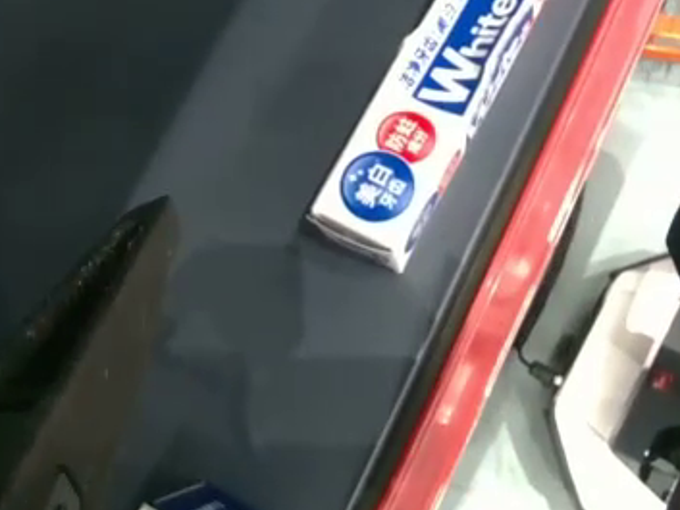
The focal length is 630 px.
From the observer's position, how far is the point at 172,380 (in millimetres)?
287

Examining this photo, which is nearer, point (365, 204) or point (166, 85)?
point (365, 204)

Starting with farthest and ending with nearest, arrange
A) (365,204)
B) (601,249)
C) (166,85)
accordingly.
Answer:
1. (601,249)
2. (166,85)
3. (365,204)

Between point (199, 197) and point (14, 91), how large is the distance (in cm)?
11.8

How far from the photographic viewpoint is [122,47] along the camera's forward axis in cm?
32.4

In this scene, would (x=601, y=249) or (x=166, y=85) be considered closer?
(x=166, y=85)

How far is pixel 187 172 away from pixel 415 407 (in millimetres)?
152

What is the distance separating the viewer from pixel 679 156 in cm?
106.8

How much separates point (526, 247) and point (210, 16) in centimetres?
19.2

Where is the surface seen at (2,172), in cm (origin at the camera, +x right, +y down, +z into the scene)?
(-16.6, -4.1, 32.0)

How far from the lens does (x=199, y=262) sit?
295 millimetres

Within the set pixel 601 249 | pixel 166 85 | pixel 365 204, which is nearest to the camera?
pixel 365 204

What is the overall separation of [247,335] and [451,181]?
0.380 feet

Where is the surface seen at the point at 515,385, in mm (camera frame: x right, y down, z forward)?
(282, 209, 998)

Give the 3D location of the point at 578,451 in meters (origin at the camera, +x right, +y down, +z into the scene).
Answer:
(0.337, 0.276, 0.869)

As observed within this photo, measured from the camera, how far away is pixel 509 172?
0.938 feet

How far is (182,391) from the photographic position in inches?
11.23

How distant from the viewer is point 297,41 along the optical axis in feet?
1.01

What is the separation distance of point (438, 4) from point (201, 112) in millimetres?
123

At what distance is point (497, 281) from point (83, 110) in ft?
0.72

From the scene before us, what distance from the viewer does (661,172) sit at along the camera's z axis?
1.07 meters

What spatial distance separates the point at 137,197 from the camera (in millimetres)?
305

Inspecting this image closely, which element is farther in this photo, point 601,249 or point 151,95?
point 601,249
